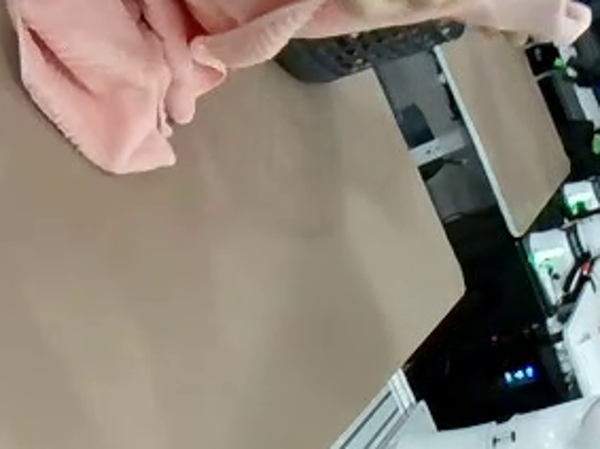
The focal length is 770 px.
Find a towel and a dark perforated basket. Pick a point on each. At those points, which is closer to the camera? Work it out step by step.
Towel: at (134, 5), depth ≈ 58.3 cm
Dark perforated basket: at (319, 60), depth ≈ 89.5 cm
Depths: 58.3 < 89.5
Closer to the camera: towel
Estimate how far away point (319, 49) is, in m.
0.875
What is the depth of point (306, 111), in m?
0.919
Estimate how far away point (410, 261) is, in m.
1.048
